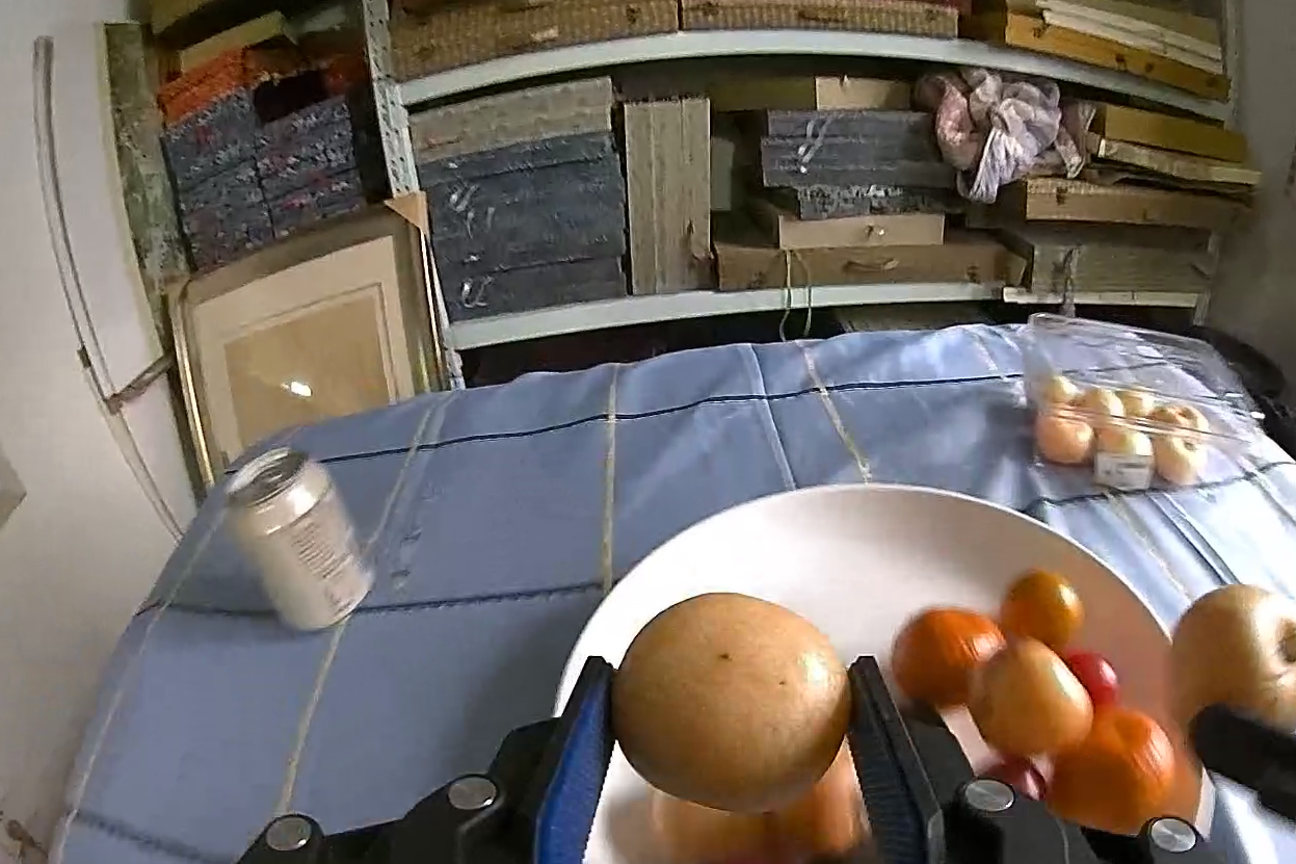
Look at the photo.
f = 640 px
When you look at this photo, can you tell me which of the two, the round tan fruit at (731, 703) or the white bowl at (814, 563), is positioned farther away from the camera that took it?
white bowl
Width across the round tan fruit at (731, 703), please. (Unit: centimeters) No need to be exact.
4
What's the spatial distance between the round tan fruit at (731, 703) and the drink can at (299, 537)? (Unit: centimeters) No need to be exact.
27
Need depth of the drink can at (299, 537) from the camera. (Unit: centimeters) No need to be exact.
27
